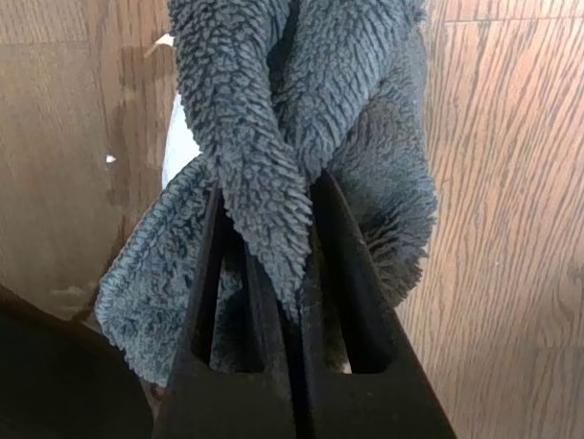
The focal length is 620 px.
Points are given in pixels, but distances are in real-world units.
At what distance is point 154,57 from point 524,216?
13.43 inches

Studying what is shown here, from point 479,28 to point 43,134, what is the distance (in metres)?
0.341

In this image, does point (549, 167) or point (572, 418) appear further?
point (572, 418)

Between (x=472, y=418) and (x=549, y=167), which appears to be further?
(x=472, y=418)

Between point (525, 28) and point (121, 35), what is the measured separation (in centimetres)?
29.5

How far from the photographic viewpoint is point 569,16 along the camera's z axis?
1.535 ft

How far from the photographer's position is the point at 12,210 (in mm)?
507

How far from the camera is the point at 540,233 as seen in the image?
0.572 meters

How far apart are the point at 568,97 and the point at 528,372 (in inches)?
11.61

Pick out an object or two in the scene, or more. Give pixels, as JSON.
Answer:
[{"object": "cloth", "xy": [299, 46]}]

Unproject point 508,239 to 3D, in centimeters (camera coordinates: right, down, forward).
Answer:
(18.9, 1.8, 57.1)

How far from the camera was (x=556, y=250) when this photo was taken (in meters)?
0.584

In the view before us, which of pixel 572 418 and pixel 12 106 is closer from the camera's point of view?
pixel 12 106

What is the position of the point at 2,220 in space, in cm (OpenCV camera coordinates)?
(-25.0, 0.1, 51.0)

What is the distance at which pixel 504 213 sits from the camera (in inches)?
21.86

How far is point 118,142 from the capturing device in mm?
483

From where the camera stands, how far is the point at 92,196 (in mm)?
505

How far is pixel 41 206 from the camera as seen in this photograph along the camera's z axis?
50.7cm
